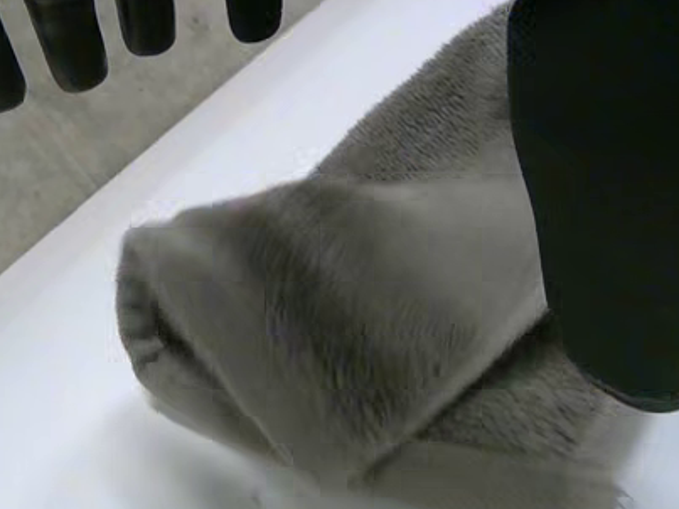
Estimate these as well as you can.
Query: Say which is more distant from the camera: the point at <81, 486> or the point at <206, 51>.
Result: The point at <206, 51>.
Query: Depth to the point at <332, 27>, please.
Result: 26.9in.
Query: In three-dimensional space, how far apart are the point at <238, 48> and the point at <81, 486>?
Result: 24.2in.
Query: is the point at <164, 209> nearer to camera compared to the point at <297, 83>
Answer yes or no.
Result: Yes.
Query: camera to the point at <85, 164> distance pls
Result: 26.5in.
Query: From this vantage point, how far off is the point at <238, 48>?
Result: 30.4in.
